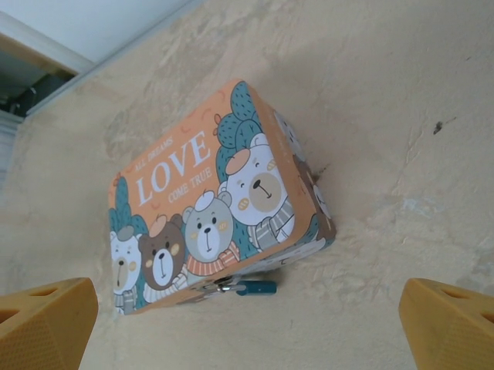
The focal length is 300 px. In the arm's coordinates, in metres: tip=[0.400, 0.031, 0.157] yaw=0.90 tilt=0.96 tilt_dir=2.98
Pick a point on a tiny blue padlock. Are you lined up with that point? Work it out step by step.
Tiny blue padlock: at (258, 287)
Going straight down, the gripper lands at: (369, 292)
Error right in the image ≈ -0.074 m
Error up in the image ≈ 0.004 m
Image right, in the arm's axes = (cos(yaw), sin(yaw)) = (cos(0.90), sin(0.90)) = (0.622, 0.783)
Image up, in the arm's axes = (-sin(yaw), cos(yaw)) = (-0.783, 0.622)
Move = error right × image right + error up × image up = -0.074 × (0.622, 0.783) + 0.004 × (-0.783, 0.622) = (-0.049, -0.055) m
Goal = tip + move = (0.400, 0.031) + (-0.049, -0.055) = (0.351, -0.024) m
Distance to move = √((-0.049)² + (-0.055)²) = 0.074 m
Lined up (within 0.02 m)? 0.074 ≥ 0.02, so no
